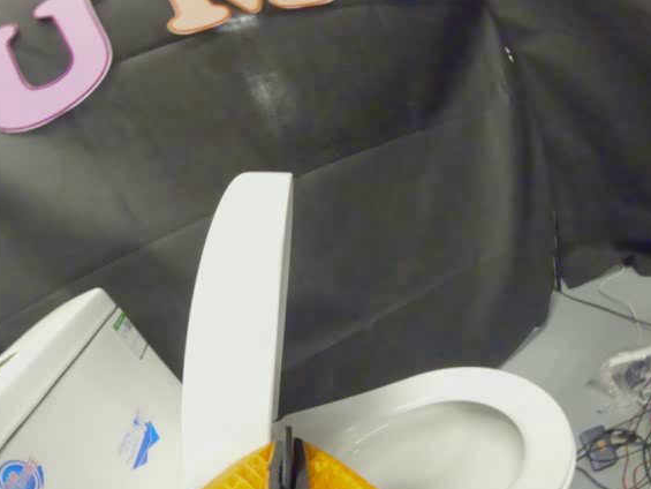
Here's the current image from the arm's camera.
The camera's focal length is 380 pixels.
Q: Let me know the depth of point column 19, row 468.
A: 16.1 centimetres
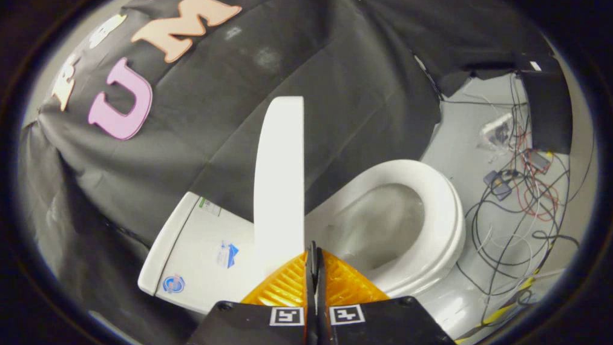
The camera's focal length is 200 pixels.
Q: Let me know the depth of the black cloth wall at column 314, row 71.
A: 63.5 centimetres
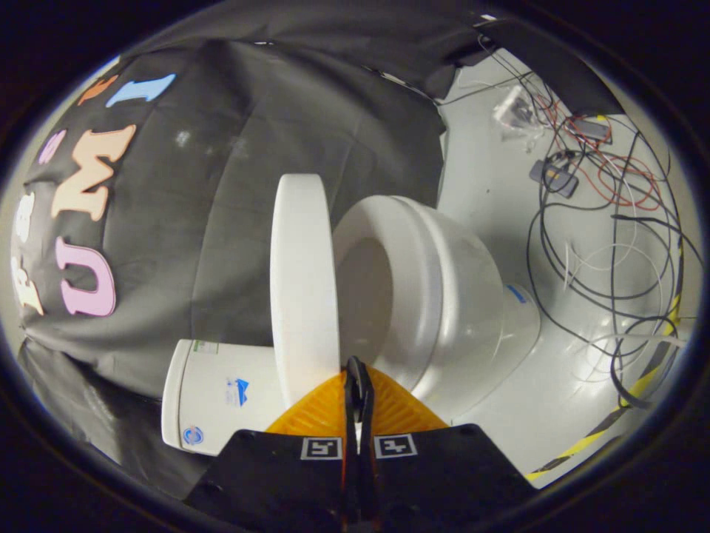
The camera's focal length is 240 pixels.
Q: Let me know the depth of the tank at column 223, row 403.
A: 34.0 centimetres
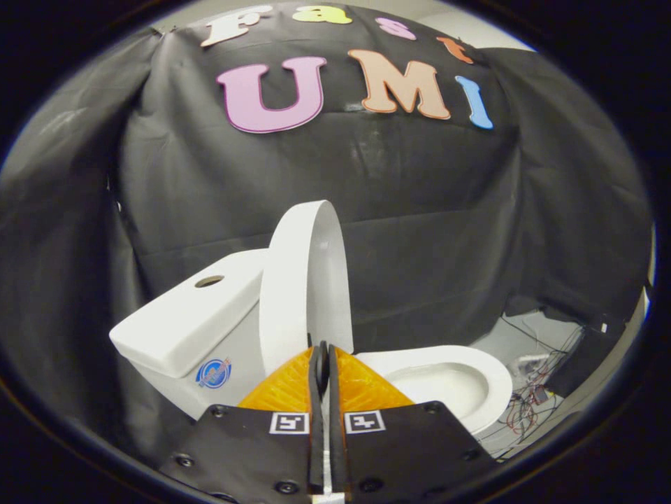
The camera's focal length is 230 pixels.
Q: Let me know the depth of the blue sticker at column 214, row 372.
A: 18.0 centimetres
